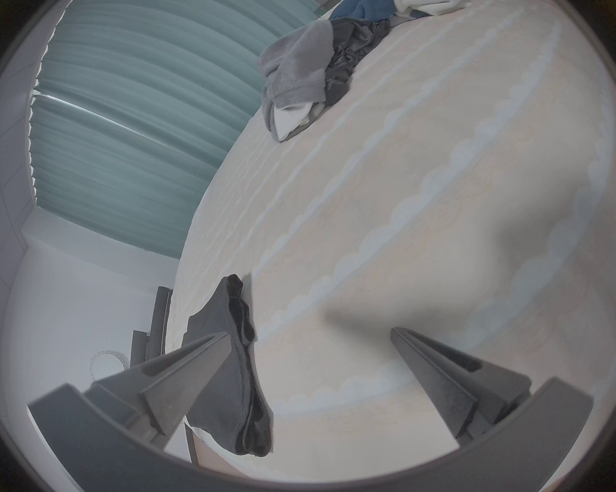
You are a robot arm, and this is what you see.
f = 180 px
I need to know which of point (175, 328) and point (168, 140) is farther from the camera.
point (168, 140)
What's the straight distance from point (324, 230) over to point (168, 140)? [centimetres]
approx. 176.4 cm
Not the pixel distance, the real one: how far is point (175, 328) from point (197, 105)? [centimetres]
approx. 151.5 cm
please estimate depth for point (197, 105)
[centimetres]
approx. 98.2 cm
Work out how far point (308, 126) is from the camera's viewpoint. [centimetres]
approx. 25.1 cm
